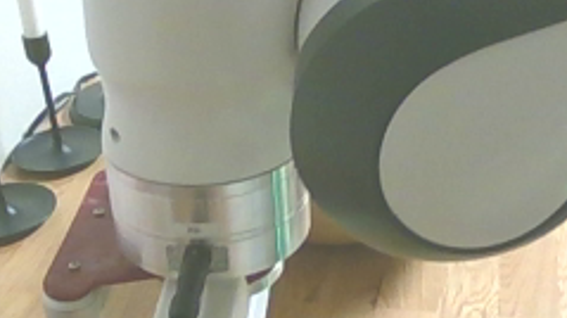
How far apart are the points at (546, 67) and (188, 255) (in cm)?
17.4
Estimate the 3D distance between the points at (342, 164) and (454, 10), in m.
0.055
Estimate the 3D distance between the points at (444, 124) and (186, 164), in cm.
13.2
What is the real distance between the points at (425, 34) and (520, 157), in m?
0.044
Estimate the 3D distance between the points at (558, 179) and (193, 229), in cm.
15.6
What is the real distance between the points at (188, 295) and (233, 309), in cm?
2.7
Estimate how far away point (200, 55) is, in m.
0.340
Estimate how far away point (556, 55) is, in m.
0.261
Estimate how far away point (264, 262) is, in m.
0.395
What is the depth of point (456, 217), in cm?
27.6
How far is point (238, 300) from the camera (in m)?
0.387
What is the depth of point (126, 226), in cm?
39.6
